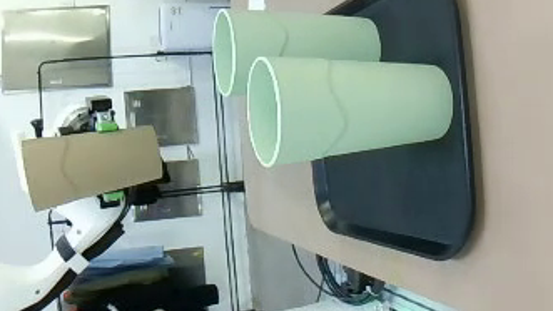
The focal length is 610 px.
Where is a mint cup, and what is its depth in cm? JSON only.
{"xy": [246, 34], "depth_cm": 54.8}
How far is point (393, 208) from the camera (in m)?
0.610
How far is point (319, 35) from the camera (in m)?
0.577
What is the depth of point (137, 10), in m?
4.194
